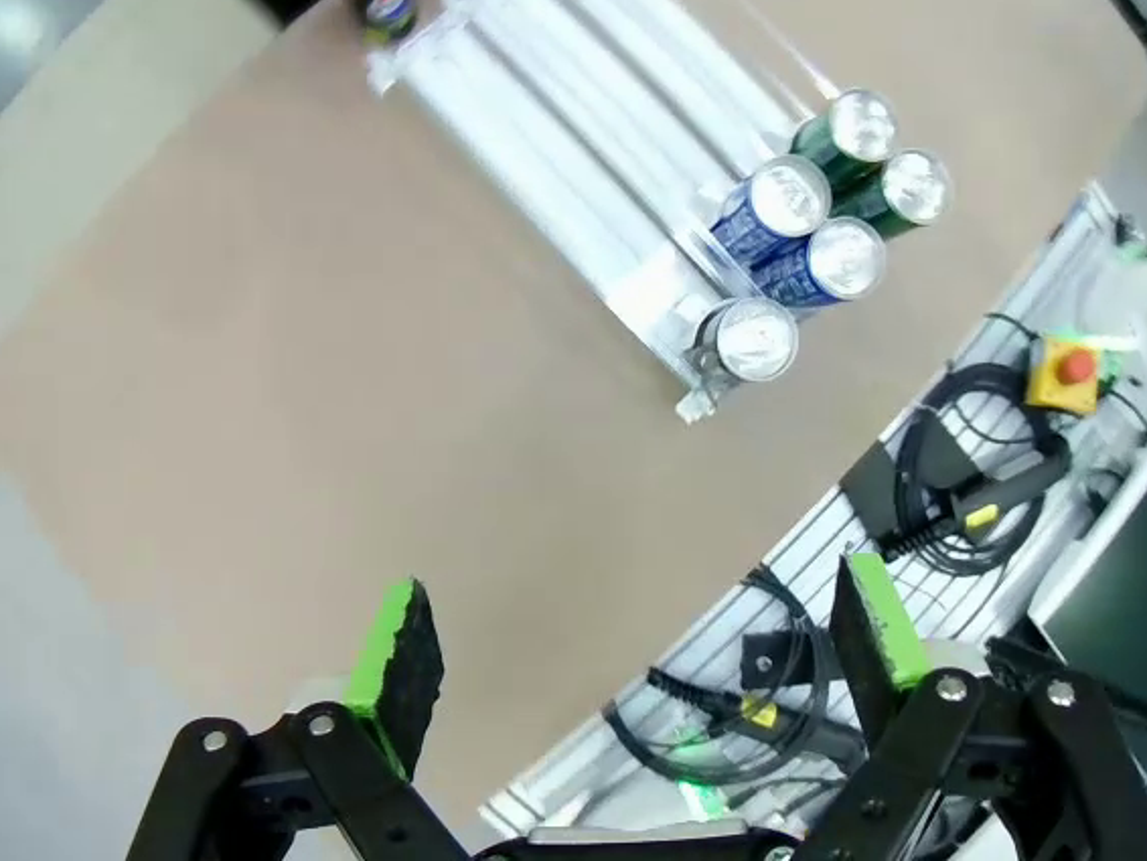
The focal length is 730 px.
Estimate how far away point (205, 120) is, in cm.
54.4
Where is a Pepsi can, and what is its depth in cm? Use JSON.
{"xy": [777, 203], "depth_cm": 43.0}
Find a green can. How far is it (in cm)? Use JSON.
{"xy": [904, 197], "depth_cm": 43.4}
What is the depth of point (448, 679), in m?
0.555
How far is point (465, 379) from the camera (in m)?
0.559
